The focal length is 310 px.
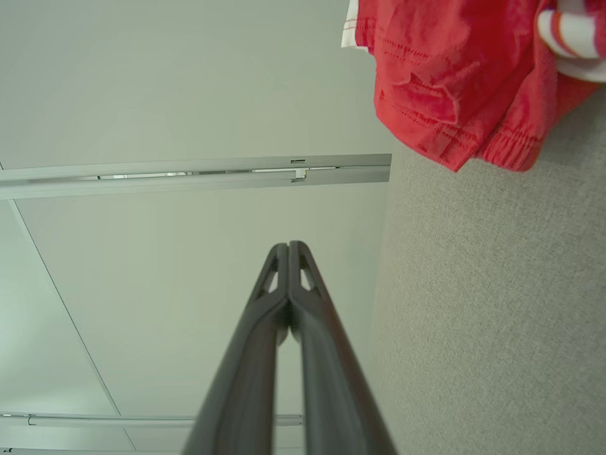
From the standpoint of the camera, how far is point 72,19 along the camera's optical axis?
0.38 m

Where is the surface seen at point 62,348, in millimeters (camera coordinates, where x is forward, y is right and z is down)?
(640, -535, 270)

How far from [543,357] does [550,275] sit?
0.04 m

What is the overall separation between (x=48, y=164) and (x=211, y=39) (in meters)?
0.33

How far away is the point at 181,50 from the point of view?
0.42 metres

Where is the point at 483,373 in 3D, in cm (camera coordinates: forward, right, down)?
(21.1, 11.8, 9.6)

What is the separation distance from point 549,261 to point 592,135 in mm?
60

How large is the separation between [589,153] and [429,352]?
20.7 cm

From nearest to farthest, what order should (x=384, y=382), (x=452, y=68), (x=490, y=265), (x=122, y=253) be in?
(x=452, y=68)
(x=490, y=265)
(x=384, y=382)
(x=122, y=253)

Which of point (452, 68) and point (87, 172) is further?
point (87, 172)

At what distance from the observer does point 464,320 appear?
0.746ft

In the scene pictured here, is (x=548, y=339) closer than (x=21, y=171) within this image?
Yes

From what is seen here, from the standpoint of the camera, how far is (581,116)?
0.13m

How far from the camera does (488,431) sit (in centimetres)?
21.2

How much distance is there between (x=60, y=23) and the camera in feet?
1.26

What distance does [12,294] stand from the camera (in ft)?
1.83

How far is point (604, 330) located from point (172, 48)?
0.52 metres

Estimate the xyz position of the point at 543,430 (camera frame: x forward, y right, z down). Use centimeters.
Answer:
(16.8, 12.7, 10.7)

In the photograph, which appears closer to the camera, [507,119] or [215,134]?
[507,119]

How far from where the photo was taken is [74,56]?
15.74 inches

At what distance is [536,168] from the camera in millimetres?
157

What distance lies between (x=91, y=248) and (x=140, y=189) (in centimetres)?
17.9

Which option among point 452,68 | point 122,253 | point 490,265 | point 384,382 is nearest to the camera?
point 452,68
